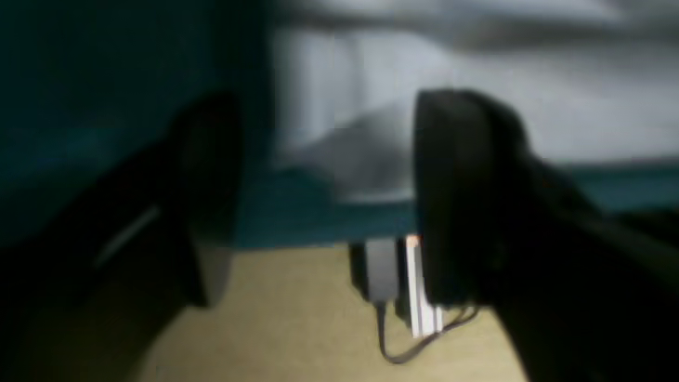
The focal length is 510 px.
How far is the spot at (184, 84) from where the picture was taken? Reply in plain English.
Answer:
In this image, the depth of the spot at (184, 84) is roughly 0.127 meters.
Along the viewing direction, how far away is the spot at (343, 119)? Reply in plain English.
Answer:
The spot at (343, 119) lies at roughly 0.135 meters from the camera.
From where this photo was taken, how far away is the spot at (96, 111)? Reply in plain English.
Answer:
The camera sees the spot at (96, 111) at a depth of 0.126 meters.
I want to know how far the spot at (400, 61) is from the camera. Reply in plain English.
Answer:
In this image, the depth of the spot at (400, 61) is roughly 0.134 meters.
Give the 3D distance separating the spot at (184, 84) and the spot at (343, 119). Reply in plain English.
Answer:
The segment joining the spot at (184, 84) and the spot at (343, 119) has a length of 0.042 meters.
Please report the distance between the lens and the spot at (675, 23). Reply in plain English.
Answer:
The distance from the camera to the spot at (675, 23) is 0.137 meters.
What's the distance to the spot at (568, 87) from the camera position? Reply in plain English.
Answer:
The camera is separated from the spot at (568, 87) by 0.142 meters.
